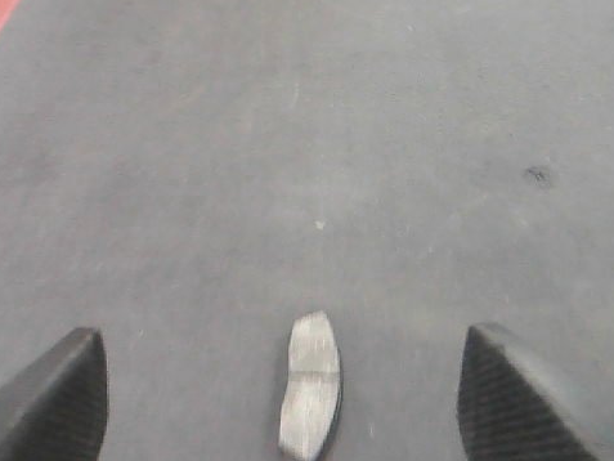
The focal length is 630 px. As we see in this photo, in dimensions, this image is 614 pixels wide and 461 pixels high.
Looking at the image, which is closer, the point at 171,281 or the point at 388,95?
the point at 171,281

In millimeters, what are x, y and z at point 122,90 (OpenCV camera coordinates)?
(-187, -142, 639)

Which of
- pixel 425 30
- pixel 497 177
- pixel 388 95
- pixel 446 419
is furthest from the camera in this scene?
pixel 425 30

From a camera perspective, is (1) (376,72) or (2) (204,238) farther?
(1) (376,72)

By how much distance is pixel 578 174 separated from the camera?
53.7 cm

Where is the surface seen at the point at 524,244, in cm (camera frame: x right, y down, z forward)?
(16.4, 1.0, 48.7)

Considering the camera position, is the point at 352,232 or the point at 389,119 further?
the point at 389,119

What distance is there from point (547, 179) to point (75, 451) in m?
0.498

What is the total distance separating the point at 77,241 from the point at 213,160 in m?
0.136

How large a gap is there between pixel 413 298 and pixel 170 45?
1.358ft

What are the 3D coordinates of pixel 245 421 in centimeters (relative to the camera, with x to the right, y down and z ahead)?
(-3.8, 11.8, 39.7)

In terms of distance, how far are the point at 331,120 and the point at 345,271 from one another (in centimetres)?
18.2

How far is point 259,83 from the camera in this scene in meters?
0.642

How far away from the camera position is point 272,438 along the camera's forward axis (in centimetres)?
39.0

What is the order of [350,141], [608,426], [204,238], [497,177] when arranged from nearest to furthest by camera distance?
[608,426] < [204,238] < [497,177] < [350,141]

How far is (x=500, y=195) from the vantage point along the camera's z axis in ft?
1.718

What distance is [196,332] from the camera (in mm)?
441

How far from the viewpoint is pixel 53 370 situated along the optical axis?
9.7 centimetres

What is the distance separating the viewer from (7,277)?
474mm

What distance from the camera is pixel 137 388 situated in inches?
16.24

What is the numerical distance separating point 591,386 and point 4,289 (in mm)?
408

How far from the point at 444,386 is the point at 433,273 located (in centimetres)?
9.1

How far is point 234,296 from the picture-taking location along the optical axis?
0.460 metres
